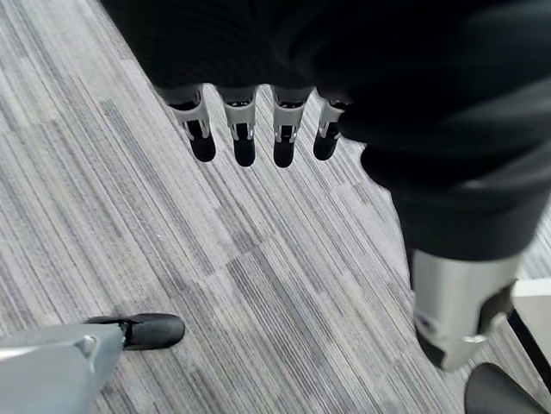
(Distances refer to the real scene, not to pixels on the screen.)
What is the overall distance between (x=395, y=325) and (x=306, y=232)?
0.352 metres

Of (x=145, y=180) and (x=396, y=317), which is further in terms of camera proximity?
(x=396, y=317)

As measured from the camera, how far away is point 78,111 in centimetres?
58.8

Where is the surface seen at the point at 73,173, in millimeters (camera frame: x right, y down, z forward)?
(-423, -100, 555)

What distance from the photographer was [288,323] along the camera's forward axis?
2.073 ft

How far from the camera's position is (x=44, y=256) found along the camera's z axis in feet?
1.654

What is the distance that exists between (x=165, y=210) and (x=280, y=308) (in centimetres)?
34.4

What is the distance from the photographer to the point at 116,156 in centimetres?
59.2

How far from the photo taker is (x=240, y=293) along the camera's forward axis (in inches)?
24.08

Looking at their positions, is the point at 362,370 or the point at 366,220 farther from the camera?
the point at 366,220

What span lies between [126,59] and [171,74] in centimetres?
74.5

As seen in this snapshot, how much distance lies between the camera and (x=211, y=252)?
612mm

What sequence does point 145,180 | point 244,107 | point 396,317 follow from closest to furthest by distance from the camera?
point 244,107, point 145,180, point 396,317

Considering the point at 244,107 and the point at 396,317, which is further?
the point at 396,317

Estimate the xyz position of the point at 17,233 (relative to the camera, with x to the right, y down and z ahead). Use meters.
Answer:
(-0.486, 0.020, 0.499)

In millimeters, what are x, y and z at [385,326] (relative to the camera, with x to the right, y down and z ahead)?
(280, 278, 721)

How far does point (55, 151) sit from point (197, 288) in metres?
0.404

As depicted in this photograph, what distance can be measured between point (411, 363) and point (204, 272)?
594mm

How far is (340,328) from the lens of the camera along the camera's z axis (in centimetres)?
67.4

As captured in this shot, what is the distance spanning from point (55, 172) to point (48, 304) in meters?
0.257

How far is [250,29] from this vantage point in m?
0.062

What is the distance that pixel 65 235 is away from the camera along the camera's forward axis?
525 millimetres

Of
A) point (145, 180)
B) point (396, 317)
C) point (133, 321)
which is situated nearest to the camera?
point (133, 321)
